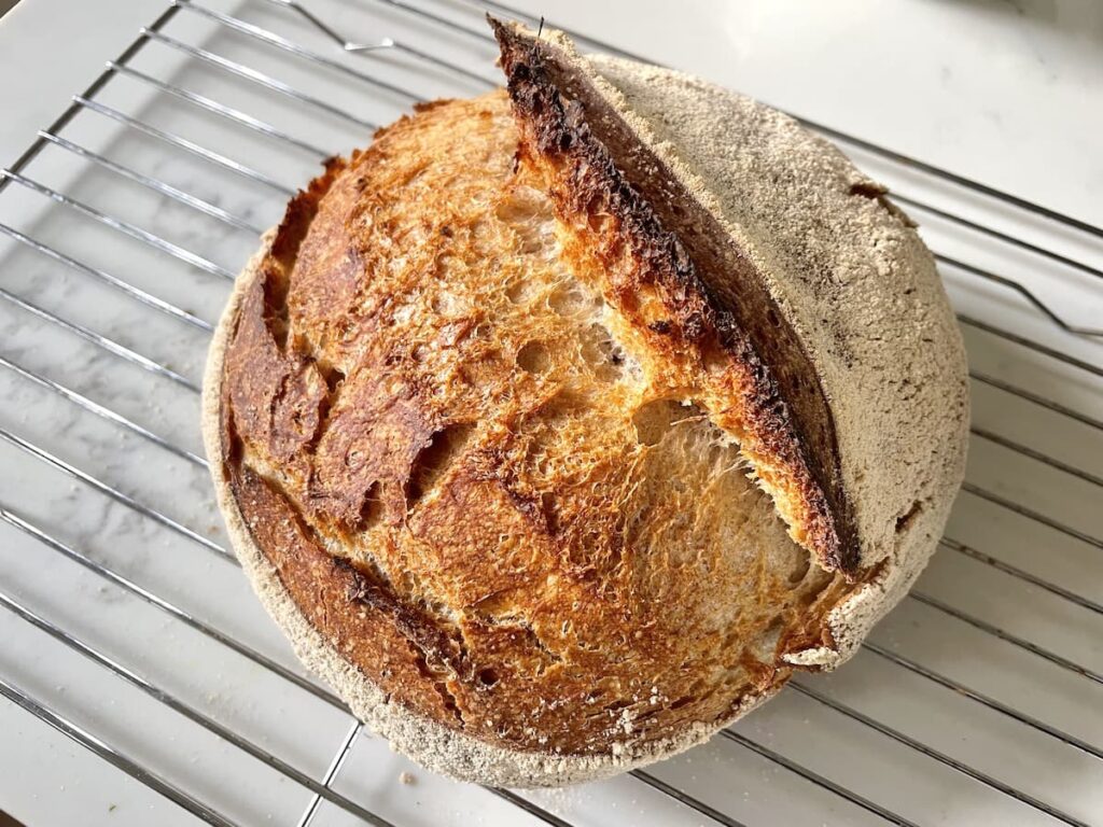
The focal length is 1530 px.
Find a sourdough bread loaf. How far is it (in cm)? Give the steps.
Position in the image: (585, 419)
Edge pixels: (242, 557), (932, 270)
Size in pixels = √((932 - 242)² + (557 - 270)²) = 747 px
Physical size ≈ 21.5 cm
Depth = focal length · physical size / size in pixels = 1530 · 21.5 / 747 = 44.0 cm
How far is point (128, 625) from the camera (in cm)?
53.9
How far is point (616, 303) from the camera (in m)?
0.431
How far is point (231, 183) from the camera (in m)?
0.609
